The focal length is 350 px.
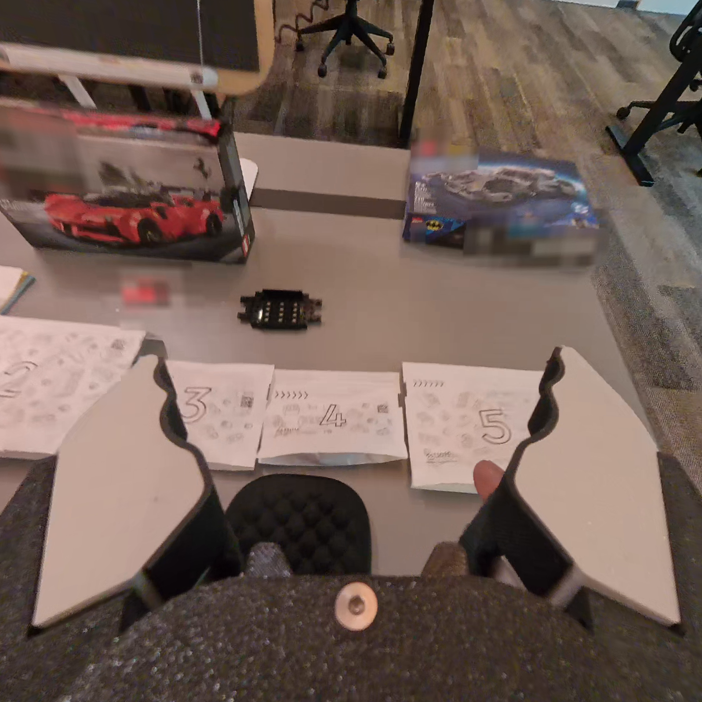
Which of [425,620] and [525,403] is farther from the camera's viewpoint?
[525,403]

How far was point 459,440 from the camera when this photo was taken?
0.337 meters

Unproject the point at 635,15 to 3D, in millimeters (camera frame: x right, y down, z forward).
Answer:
(2689, -3157, 3349)

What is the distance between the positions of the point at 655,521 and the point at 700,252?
88.79 inches

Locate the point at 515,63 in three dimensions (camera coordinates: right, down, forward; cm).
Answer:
(119.9, -207.4, 259.4)

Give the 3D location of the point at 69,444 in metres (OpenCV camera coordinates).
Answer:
(-0.064, 0.021, 0.082)

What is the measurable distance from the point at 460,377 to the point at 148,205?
15.29 inches

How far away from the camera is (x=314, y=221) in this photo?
0.519m

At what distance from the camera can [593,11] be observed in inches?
131.29

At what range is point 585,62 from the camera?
2693mm

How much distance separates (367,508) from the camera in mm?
315

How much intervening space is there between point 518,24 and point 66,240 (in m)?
4.054

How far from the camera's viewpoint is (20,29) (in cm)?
36.8

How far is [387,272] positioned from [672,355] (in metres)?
1.420

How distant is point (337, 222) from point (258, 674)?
0.529 metres

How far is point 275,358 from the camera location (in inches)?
15.48

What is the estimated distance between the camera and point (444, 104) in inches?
86.85

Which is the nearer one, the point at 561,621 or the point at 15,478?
the point at 561,621

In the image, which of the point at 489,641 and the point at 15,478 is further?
the point at 15,478

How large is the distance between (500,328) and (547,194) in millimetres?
234

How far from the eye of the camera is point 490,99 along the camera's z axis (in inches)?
89.65
